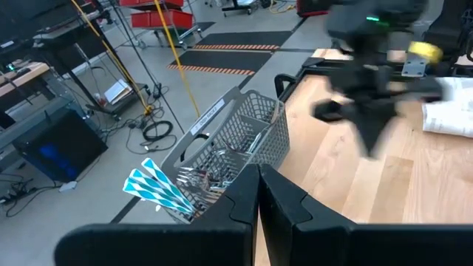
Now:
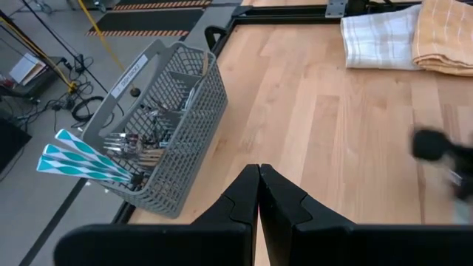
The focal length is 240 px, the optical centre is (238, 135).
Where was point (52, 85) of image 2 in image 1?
[133, 106]
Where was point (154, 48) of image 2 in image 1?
[232, 94]
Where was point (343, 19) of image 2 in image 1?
[422, 79]
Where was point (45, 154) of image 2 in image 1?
[131, 177]
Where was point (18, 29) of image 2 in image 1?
[119, 60]
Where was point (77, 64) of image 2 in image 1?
[156, 91]
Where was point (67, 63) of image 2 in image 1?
[148, 89]
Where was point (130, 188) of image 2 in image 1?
[188, 218]
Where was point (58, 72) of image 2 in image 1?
[139, 96]
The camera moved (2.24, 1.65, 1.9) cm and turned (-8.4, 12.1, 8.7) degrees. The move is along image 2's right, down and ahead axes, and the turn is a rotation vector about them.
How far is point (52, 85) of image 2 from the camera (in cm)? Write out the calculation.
Same point in image 1: (133, 106)
Lens distortion: small
Without the rotation = (133, 106) rotated by (8.4, -12.1, -8.7) degrees = (55, 86)
Parallax in x = 55 - 52 = 3 px, too small to triangulate
Depth ≈ 241.8 cm
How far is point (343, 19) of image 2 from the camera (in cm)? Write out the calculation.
Same point in image 1: (422, 79)
Lens distortion: small
Without the rotation = (422, 79) rotated by (8.4, -12.1, -8.7) degrees = (347, 28)
Parallax in y = 28 - 19 = 9 px, too small to triangulate
Depth ≈ 64.4 cm
